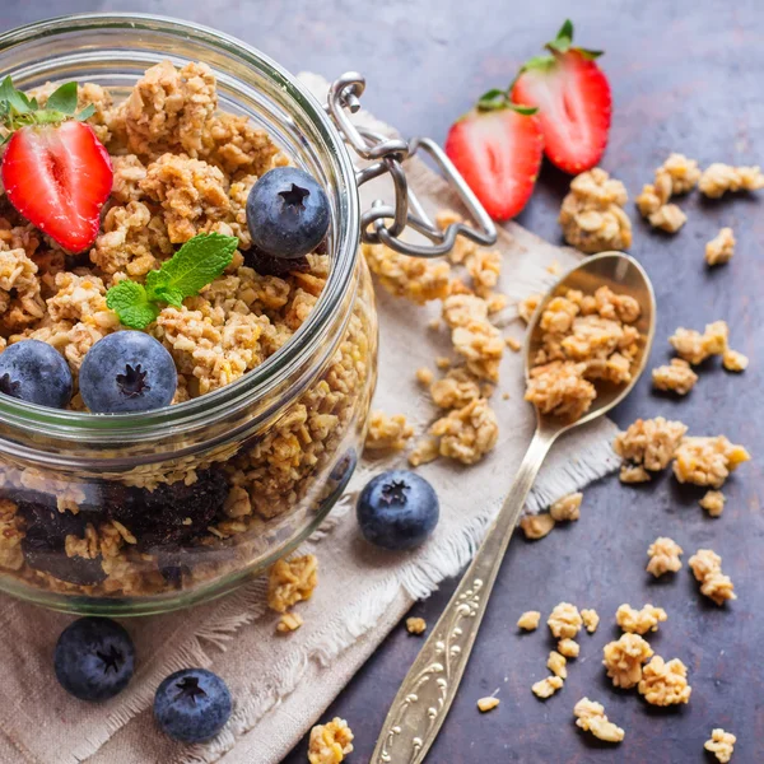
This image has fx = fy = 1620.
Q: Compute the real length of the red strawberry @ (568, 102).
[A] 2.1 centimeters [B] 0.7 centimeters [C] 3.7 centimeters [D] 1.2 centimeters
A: [C] 3.7 centimeters
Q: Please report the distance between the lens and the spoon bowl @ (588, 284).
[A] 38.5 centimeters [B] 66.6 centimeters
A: [A] 38.5 centimeters
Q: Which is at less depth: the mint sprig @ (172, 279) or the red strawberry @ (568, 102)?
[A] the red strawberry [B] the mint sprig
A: [B] the mint sprig
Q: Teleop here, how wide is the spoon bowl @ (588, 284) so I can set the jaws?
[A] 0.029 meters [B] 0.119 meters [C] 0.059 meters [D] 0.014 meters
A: [A] 0.029 meters
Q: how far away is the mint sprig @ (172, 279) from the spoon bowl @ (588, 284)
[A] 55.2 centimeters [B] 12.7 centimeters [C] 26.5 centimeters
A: [B] 12.7 centimeters
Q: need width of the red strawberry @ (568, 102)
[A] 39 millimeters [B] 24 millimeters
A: [B] 24 millimeters
